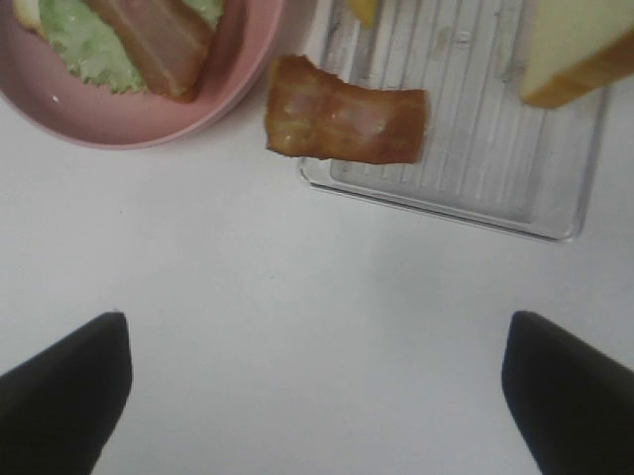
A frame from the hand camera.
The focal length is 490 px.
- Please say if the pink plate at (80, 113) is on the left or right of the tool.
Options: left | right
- left
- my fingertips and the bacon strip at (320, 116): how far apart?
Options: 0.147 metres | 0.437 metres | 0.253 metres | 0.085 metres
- 0.147 metres
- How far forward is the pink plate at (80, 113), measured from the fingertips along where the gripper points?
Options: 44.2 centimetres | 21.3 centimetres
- 21.3 centimetres
